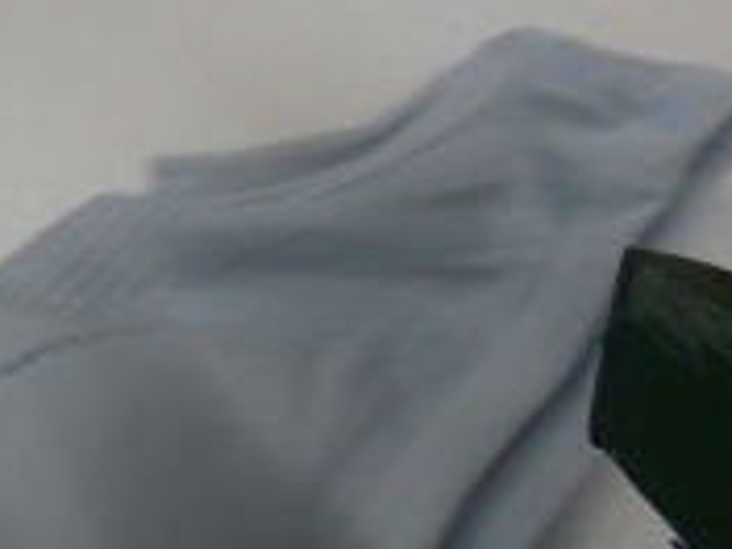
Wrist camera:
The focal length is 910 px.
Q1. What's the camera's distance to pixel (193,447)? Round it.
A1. around 0.18 m

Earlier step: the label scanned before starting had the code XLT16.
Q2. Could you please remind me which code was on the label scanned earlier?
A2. The code on the label was XLT16.

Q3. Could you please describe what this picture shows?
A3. A blurry close-up shows a grey-blue garment lying on a pale surface, with a dark gripper part at the right edge.

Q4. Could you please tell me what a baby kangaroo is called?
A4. A joey

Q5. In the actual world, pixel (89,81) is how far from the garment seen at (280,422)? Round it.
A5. around 0.12 m

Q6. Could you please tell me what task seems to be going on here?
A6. The robot seems to be handling a piece of clothing, perhaps to pick it up or fold it.

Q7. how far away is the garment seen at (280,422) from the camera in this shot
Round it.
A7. around 0.18 m

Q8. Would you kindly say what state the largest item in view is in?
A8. Lying loosely, with some creases

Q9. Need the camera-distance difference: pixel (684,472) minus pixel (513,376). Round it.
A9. around -0.10 m

